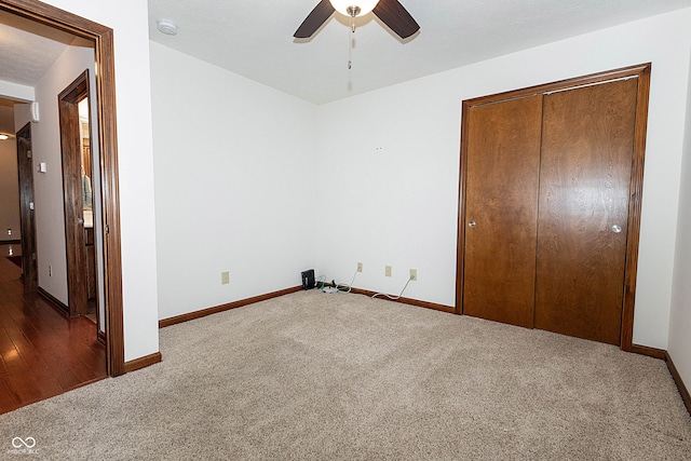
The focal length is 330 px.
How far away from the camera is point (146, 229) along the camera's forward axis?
2.12 m

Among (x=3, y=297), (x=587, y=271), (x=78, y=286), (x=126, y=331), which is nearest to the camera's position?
(x=126, y=331)

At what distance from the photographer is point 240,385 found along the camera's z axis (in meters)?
1.91

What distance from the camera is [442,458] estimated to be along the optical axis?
4.52 feet

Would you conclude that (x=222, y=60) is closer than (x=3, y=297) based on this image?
Yes

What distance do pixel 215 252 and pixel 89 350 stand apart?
1.23m

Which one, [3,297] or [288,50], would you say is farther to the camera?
[3,297]

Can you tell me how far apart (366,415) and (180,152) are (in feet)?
8.56

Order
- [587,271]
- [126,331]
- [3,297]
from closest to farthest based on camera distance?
1. [126,331]
2. [587,271]
3. [3,297]

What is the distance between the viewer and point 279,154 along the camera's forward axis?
381cm

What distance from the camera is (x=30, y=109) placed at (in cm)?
366

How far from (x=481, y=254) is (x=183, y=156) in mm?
2899

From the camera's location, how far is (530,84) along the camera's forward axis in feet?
9.10

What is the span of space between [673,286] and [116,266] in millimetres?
3662

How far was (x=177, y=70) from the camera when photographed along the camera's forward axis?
287 centimetres

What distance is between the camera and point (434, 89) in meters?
3.30

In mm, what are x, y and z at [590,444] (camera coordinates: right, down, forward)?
(1105, 966, 1472)

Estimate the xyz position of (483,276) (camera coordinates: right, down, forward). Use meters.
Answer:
(1.30, 0.44, 3.09)

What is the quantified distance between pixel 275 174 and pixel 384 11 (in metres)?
2.30

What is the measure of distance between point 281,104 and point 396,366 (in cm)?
309

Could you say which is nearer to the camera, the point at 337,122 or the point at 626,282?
the point at 626,282

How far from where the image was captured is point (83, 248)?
312 cm

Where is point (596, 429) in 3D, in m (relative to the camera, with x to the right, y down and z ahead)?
(1.21, 0.96, 1.57)
